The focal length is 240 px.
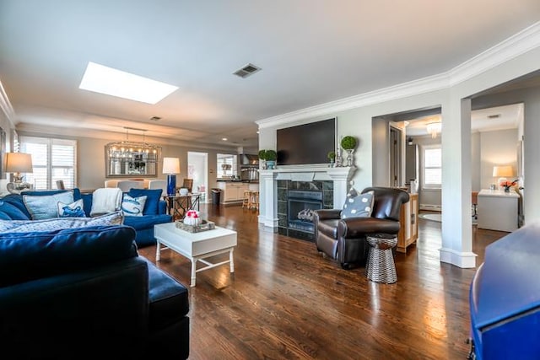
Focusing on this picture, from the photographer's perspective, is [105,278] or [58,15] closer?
[105,278]

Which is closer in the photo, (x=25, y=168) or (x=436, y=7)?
(x=436, y=7)

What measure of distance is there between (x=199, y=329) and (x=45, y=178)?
23.7 feet

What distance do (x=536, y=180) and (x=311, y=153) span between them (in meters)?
3.23

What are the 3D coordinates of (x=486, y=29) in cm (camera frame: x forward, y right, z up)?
(214, 191, 133)

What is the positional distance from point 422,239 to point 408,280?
2.09 m

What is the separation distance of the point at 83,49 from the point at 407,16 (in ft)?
9.89

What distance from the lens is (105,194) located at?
404 centimetres

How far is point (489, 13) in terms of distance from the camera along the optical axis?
1932 mm

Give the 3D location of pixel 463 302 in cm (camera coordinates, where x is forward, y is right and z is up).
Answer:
(215, 172, -108)

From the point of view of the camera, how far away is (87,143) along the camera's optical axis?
23.3 feet

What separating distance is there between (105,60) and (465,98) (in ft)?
13.8

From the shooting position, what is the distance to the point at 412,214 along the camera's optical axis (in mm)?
3908

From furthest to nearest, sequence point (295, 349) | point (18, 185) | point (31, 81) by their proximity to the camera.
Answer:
point (18, 185), point (31, 81), point (295, 349)

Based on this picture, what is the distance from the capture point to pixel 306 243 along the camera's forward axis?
13.6ft

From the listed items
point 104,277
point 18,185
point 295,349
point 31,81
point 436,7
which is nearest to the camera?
point 104,277

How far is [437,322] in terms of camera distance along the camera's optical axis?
184 centimetres

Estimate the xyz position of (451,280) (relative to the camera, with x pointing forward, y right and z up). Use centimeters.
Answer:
(261, 196, -108)

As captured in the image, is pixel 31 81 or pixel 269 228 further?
pixel 269 228

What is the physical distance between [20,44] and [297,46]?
8.74 feet

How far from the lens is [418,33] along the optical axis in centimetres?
219

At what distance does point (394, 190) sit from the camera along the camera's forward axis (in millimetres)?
3363

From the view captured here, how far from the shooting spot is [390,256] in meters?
2.60
